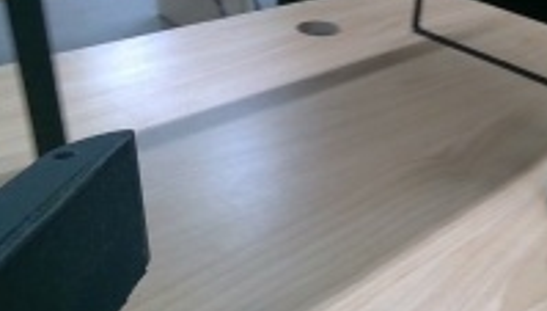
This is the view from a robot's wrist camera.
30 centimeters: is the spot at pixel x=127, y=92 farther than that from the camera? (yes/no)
Yes.
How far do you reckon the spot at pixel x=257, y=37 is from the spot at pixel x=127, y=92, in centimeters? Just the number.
20.0
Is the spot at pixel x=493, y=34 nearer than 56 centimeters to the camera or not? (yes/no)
No.
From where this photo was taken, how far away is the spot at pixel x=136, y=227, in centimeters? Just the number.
9.3
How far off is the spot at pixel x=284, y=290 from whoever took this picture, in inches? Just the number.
13.9
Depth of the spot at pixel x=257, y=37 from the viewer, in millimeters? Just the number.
731
